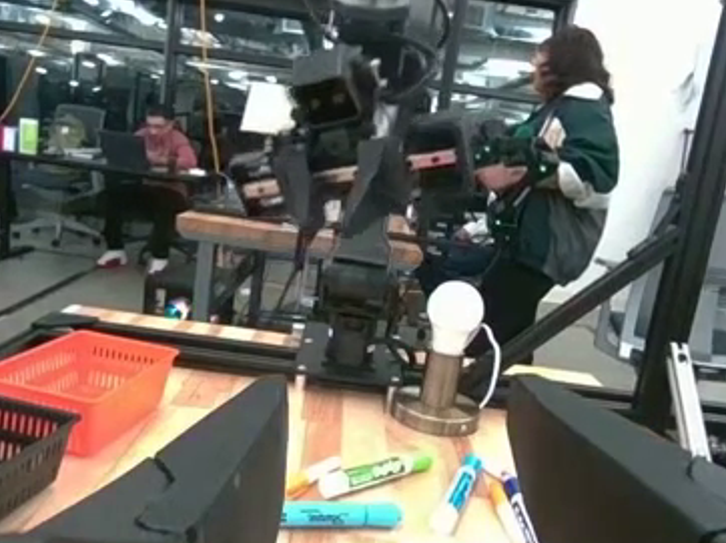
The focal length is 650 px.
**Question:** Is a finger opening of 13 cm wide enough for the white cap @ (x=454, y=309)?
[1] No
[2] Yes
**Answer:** 2

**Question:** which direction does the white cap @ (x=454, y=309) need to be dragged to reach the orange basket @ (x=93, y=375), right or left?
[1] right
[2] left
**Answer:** 2

